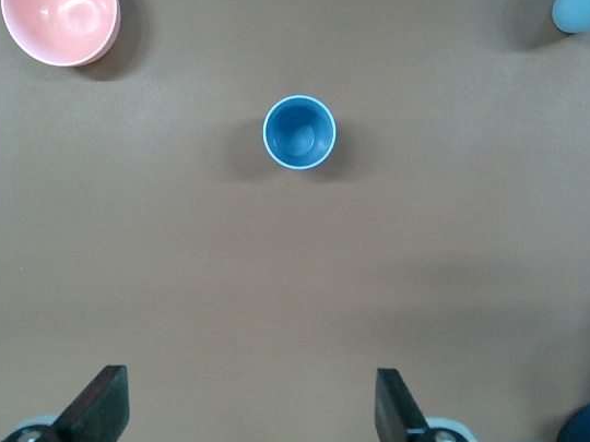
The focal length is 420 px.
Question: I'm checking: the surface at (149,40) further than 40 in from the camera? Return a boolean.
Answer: false

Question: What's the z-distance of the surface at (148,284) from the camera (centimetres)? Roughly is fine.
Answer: I'd estimate 59 cm.

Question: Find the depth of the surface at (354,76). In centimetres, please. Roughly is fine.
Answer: Looks like 55 cm.

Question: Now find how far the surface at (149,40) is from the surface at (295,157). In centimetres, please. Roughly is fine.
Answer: That's roughly 24 cm.

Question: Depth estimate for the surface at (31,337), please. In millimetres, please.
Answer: That's 596 mm.

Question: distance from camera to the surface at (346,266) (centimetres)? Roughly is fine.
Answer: Around 58 cm.

